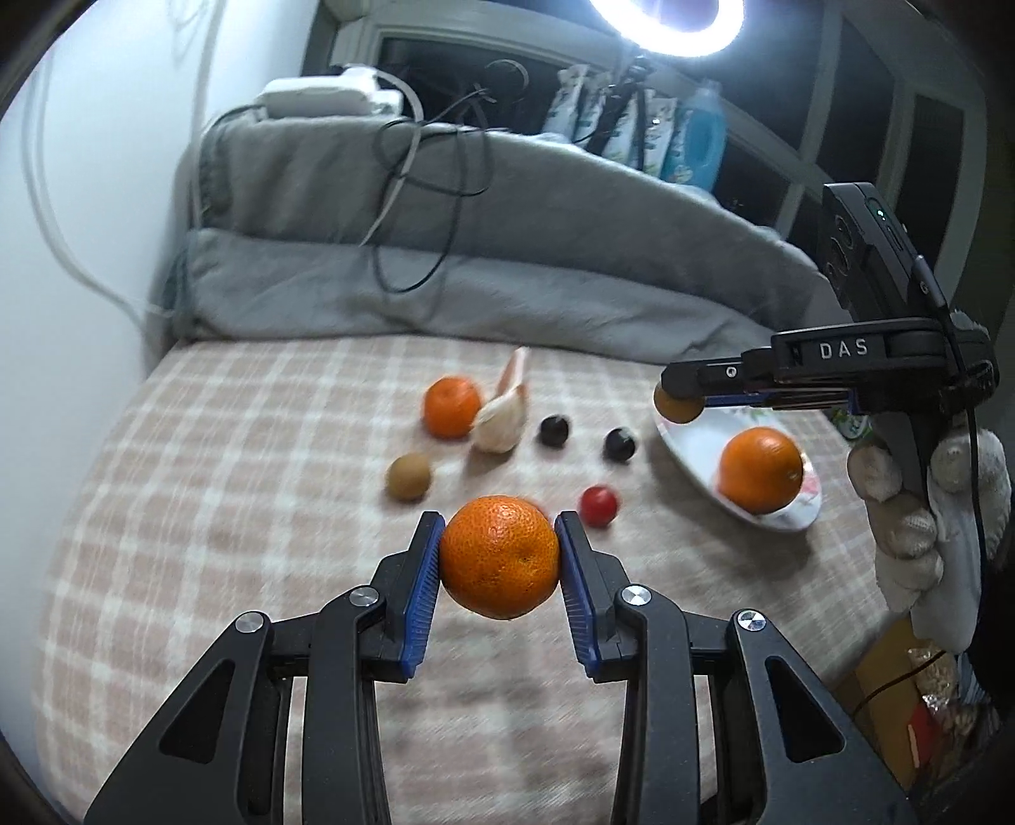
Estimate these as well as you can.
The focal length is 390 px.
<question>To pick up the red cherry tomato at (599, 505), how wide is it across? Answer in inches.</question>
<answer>My estimate is 1.0 inches.</answer>
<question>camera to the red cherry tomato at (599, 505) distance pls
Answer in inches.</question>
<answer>8.7 inches from the camera.</answer>
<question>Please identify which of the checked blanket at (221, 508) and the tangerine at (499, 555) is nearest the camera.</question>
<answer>The tangerine, by the look of it.</answer>
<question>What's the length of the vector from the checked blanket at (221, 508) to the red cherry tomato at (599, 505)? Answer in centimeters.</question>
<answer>That's roughly 21.9 centimeters.</answer>
